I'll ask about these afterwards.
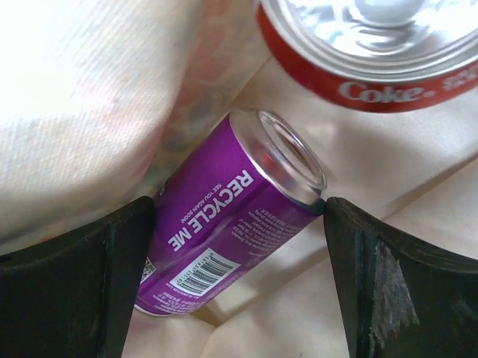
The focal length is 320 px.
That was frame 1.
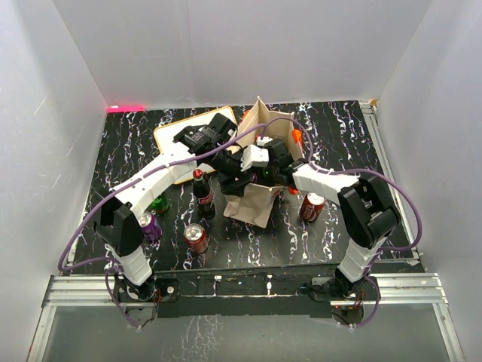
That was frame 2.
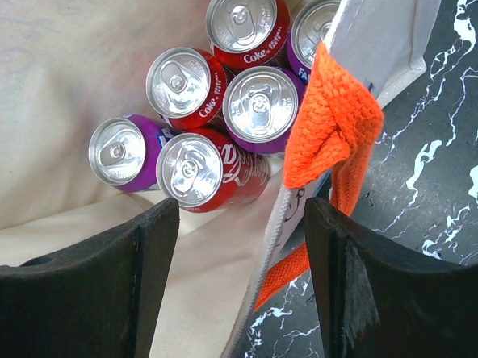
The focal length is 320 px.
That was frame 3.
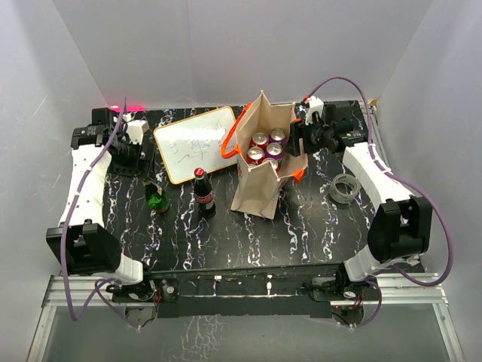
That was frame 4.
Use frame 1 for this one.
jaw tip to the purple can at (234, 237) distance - 23 mm
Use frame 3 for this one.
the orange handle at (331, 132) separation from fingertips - 81 mm
